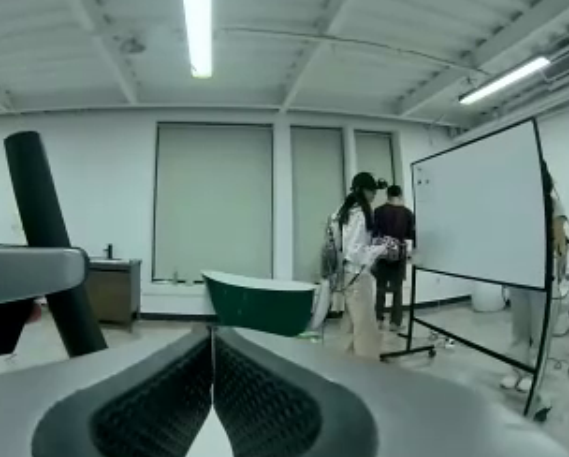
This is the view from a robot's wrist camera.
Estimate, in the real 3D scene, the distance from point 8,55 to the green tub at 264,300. 4.30 metres
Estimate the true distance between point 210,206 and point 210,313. 1.45 metres
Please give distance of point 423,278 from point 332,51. 3.37 metres
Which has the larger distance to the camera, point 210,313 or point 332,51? Point 210,313
